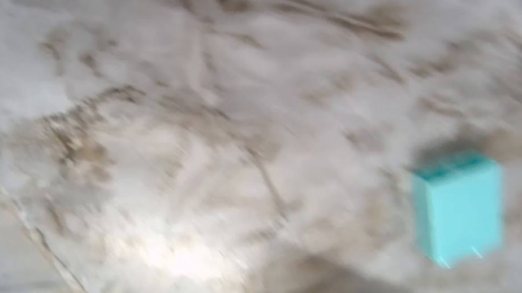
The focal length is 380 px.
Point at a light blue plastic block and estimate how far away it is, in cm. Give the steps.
Pixel: (458, 185)
Opposite edges: (454, 154), (465, 257)
Apparent span = √((465 - 454)² + (257 - 154)²) = 104 px
True span ≈ 4.6 cm
Distance from the camera = focal length · true span / apparent span = 380 · 4.6 / 104 = 16.8 cm
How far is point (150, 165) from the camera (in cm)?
16.1
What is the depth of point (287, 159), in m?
0.17
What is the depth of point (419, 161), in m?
0.18
